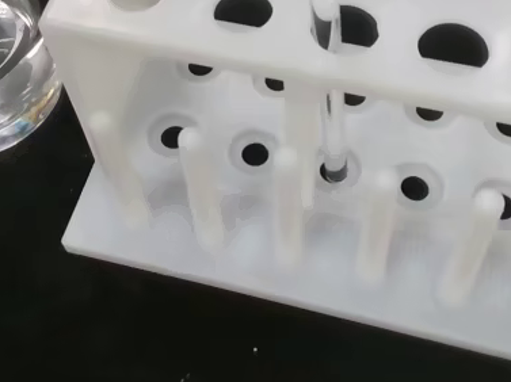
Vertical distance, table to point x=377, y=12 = 0.088 meters
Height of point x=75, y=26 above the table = 0.088 meters
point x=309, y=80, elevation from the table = 0.085 meters
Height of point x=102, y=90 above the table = 0.056 meters
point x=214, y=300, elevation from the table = 0.000 meters
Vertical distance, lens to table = 0.264 meters
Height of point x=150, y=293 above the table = 0.000 meters
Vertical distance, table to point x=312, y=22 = 0.091 meters
